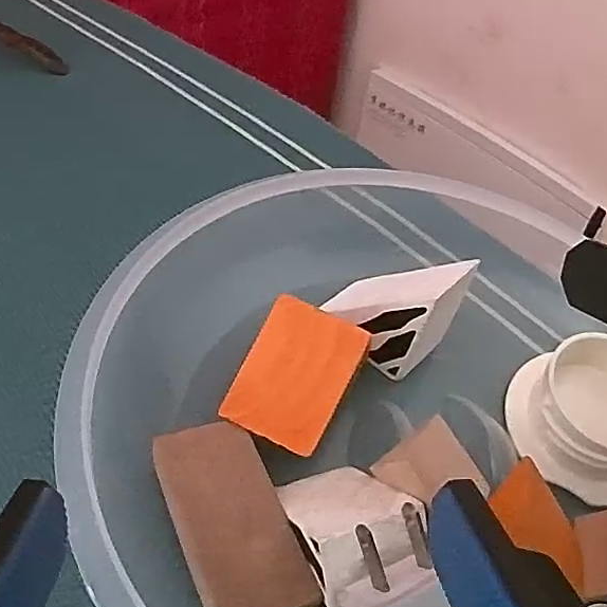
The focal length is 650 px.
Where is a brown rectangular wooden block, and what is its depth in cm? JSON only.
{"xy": [251, 573], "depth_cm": 15.3}
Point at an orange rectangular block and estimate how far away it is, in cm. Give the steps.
Pixel: (304, 359)
Opposite edges: (264, 436), (327, 314)
Size in the image = √((327 − 264)² + (436 − 314)²) = 137 px
True size ≈ 4.0 cm
Distance from the camera = focal length × true size / size in the image = 650 × 4.0 / 137 = 19.0 cm
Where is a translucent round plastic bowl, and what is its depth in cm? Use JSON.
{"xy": [163, 339], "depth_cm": 20.1}
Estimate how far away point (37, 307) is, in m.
0.23
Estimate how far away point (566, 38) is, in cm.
67.1
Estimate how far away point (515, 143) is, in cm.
79.8
